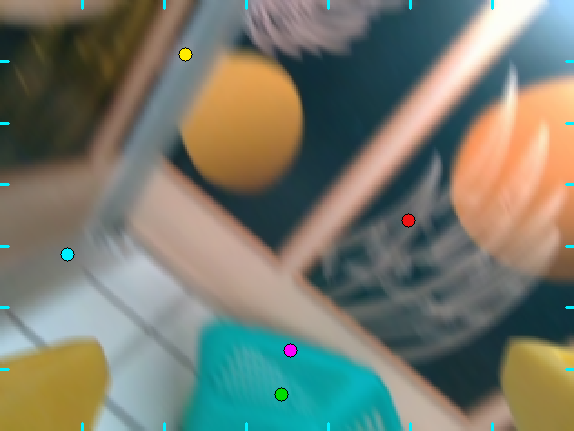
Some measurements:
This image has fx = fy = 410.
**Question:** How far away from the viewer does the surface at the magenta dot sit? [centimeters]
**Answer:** 45.9 cm.

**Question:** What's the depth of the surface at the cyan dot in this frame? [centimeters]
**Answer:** 52.1 cm.

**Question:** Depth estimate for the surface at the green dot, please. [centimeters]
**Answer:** 50.1 cm.

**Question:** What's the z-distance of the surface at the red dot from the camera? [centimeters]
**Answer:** 50.3 cm.

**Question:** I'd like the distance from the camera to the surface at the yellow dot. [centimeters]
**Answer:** 49.1 cm.

